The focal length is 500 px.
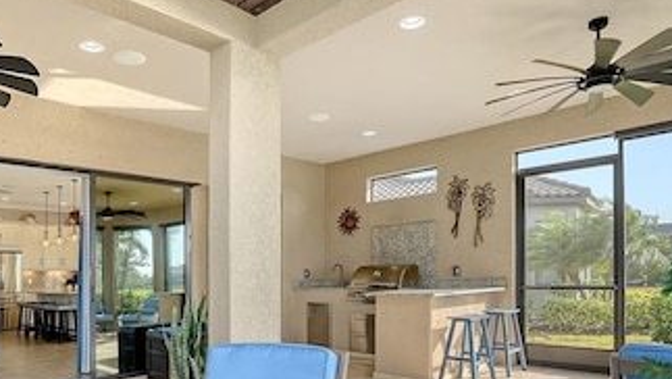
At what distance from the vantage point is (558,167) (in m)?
6.44

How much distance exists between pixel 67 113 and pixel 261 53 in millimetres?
3027

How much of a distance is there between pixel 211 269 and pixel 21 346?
6.75 metres

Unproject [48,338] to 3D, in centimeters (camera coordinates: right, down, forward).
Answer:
(-534, 276, 845)

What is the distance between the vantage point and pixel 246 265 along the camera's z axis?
10.0ft

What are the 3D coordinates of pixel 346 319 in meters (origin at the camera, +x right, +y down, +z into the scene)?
(0.11, 1.91, 7.07)

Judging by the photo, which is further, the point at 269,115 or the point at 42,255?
the point at 42,255

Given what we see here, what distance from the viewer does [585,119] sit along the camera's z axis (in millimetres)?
6142

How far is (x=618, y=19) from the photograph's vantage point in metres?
4.13

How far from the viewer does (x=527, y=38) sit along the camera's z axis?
14.1 feet

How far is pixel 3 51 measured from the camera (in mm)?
3933

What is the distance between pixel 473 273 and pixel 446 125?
195 cm

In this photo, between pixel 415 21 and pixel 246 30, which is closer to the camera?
pixel 246 30

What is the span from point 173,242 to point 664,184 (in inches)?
227

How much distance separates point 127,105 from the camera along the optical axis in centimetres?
531

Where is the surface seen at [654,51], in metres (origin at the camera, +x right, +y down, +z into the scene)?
(2.04, -0.86, 3.67)

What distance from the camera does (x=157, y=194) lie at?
6.70 metres

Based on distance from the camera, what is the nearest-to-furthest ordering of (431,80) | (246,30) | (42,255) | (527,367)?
(246,30) → (431,80) → (527,367) → (42,255)

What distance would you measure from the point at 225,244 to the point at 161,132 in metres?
3.56

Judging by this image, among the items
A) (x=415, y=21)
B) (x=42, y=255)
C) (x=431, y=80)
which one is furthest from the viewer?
(x=42, y=255)

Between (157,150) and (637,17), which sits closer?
(637,17)

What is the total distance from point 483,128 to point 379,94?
2.04 metres

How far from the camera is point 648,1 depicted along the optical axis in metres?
3.87
